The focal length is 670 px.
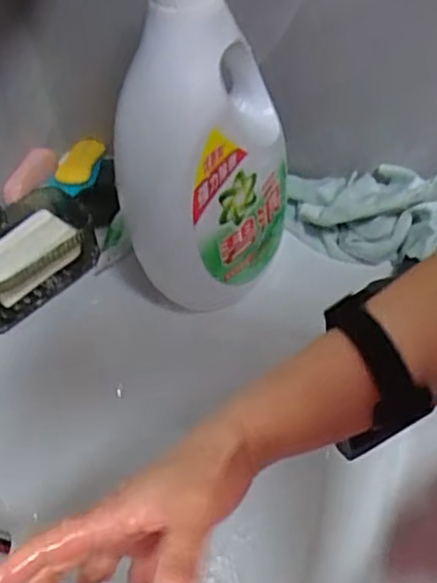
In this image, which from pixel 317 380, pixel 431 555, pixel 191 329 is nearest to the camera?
pixel 317 380

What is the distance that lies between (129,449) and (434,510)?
305 millimetres

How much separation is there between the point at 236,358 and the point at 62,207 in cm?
24.9

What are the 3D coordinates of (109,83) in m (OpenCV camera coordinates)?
(-0.139, -0.265, 0.868)

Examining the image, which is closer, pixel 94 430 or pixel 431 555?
pixel 431 555

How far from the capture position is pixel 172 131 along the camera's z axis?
1.747ft

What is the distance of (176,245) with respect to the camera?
0.633m

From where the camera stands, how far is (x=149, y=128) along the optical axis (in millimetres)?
528

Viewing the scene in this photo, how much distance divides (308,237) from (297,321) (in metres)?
0.092

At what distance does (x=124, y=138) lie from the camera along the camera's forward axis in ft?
1.756

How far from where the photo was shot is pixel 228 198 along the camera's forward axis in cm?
57.0

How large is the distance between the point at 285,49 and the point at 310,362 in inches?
15.89

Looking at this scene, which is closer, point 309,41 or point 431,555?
point 431,555

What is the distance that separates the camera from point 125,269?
68.9 centimetres

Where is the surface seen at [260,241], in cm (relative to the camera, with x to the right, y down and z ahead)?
(4.0, -4.8, 64.1)

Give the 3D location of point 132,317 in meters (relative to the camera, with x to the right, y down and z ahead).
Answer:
(-0.086, 0.027, 0.672)

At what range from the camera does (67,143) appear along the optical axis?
91.0 centimetres

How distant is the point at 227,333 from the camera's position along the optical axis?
26.31 inches

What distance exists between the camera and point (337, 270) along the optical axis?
686mm

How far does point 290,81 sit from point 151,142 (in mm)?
227

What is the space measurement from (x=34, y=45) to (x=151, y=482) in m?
0.555

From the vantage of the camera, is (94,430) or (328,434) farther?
(94,430)

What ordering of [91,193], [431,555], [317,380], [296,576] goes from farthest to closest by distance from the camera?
[91,193], [296,576], [431,555], [317,380]
